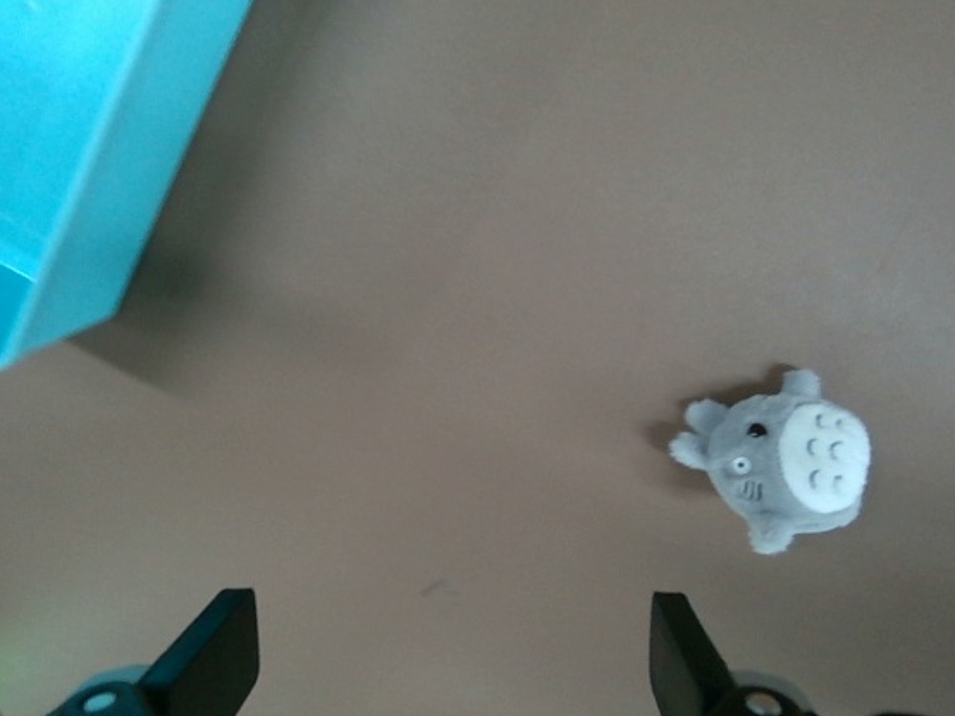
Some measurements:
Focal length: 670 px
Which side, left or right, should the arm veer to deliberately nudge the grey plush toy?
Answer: right
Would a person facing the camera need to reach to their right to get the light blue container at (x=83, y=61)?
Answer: yes
